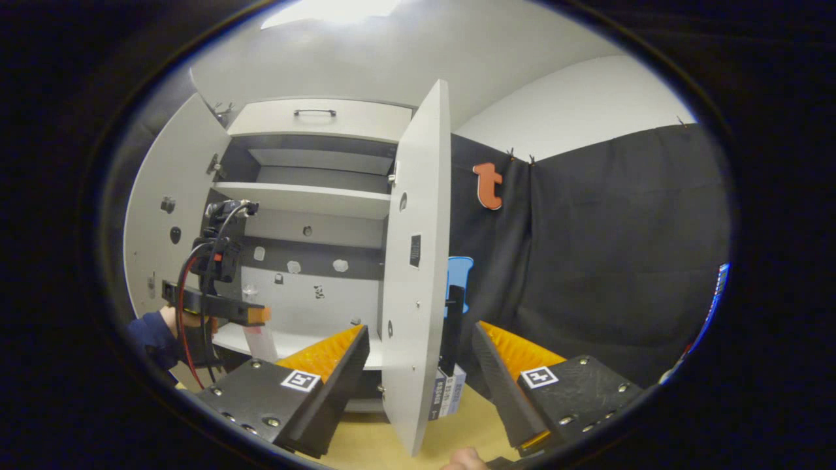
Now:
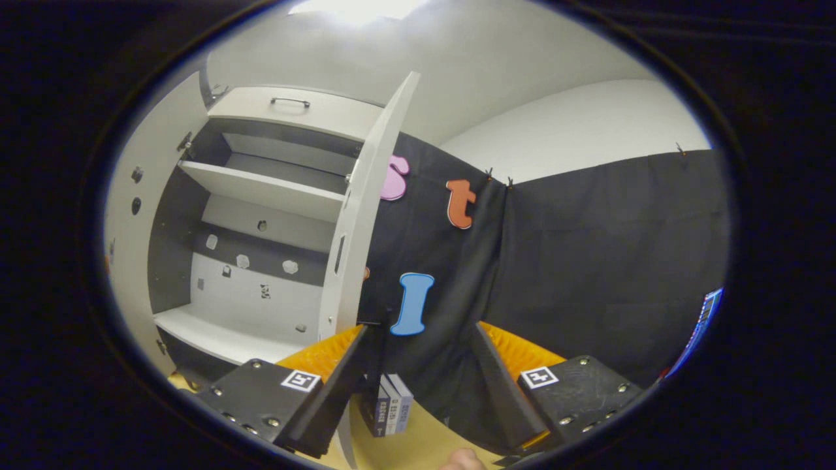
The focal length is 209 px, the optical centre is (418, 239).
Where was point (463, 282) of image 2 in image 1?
[501, 262]
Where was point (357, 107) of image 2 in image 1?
[380, 109]
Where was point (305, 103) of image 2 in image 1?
[331, 112]
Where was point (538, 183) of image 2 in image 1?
[558, 159]
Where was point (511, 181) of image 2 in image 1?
[532, 159]
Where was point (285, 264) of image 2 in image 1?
[335, 263]
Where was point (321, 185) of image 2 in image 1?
[360, 186]
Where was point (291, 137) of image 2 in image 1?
[323, 146]
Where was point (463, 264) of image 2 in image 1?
[499, 243]
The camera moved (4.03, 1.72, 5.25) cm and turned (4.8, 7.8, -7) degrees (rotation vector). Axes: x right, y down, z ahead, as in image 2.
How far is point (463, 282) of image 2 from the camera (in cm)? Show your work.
In image 1: (501, 262)
Lens distortion: small
Corrected for the turn = (501, 262) rotated by (-4.8, -7.8, 7) degrees = (466, 287)
Disparity in y = 287 − 282 = 5 px, too small to triangulate
Depth ≈ 98.7 cm
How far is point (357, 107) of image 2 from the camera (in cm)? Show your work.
In image 1: (380, 109)
Lens distortion: too large to triangulate
Depth ≈ 43.8 cm
